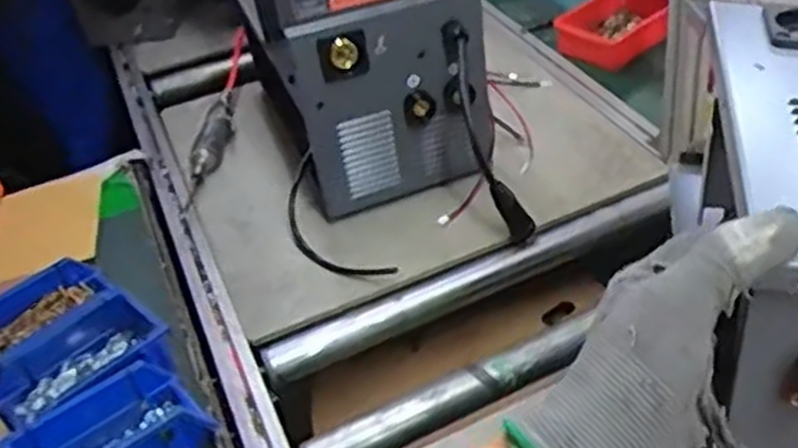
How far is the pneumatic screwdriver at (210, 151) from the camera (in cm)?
122.5
